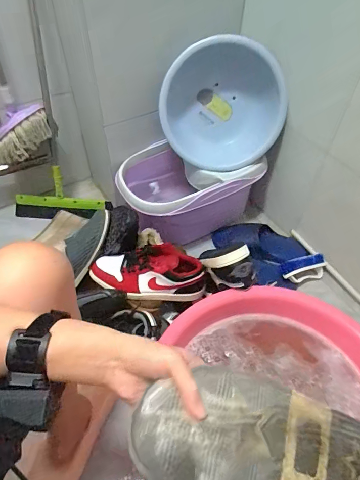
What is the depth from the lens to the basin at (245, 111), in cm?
88.8
